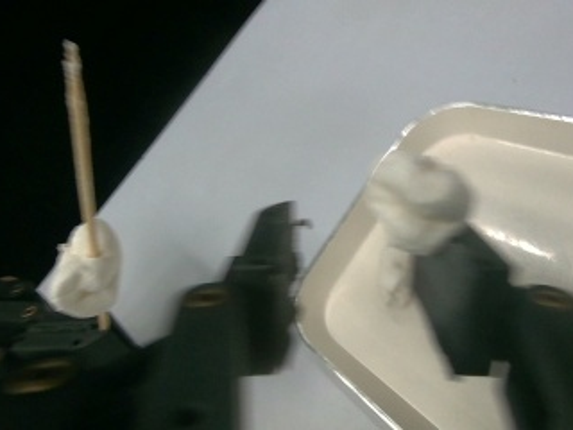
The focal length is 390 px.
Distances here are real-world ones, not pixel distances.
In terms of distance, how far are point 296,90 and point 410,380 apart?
0.837 feet

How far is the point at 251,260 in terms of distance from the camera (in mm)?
84

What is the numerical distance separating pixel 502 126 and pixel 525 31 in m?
0.082

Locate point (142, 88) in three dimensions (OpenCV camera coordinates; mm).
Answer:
(-245, -217, 685)

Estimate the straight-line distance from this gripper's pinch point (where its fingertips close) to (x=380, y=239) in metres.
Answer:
0.106

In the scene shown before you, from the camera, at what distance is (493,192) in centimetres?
18.4

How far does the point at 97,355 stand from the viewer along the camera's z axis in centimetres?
14.4

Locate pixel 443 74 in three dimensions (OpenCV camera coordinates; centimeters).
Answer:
(10.2, -9.2, 24.6)

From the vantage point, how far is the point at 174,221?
13.87 inches

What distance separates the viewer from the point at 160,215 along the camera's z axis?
37.1cm

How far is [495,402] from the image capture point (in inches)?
5.63

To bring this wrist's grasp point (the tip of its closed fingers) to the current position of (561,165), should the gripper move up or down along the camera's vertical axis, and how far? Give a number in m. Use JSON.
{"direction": "up", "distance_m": 0.029}

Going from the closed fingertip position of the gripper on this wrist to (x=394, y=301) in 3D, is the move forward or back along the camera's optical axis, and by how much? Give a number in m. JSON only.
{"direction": "forward", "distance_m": 0.076}

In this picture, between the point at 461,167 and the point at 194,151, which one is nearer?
the point at 461,167

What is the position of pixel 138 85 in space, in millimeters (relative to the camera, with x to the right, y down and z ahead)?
(-250, -222, 683)

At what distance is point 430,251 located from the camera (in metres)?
0.090

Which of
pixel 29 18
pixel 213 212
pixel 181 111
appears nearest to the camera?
pixel 213 212

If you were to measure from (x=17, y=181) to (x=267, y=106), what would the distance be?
1.857 ft

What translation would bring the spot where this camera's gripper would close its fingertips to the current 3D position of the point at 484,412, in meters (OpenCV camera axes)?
(0.059, 0.070, 0.032)

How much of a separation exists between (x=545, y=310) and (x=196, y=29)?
0.710 m

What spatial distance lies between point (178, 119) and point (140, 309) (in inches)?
9.21

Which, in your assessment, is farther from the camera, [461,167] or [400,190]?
[461,167]

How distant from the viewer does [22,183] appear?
0.705 metres

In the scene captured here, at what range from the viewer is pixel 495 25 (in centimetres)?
23.9

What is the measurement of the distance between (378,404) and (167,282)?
0.672 feet

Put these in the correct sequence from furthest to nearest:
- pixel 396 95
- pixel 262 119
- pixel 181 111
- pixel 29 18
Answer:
pixel 29 18
pixel 181 111
pixel 262 119
pixel 396 95
